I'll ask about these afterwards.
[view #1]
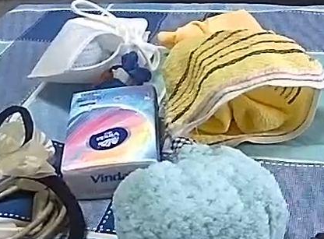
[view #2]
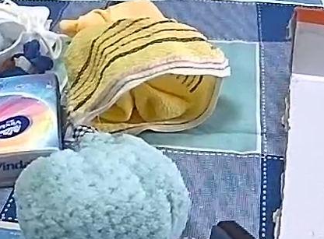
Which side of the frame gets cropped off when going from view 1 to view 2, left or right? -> Left
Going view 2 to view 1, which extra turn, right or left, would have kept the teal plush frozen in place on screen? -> Right
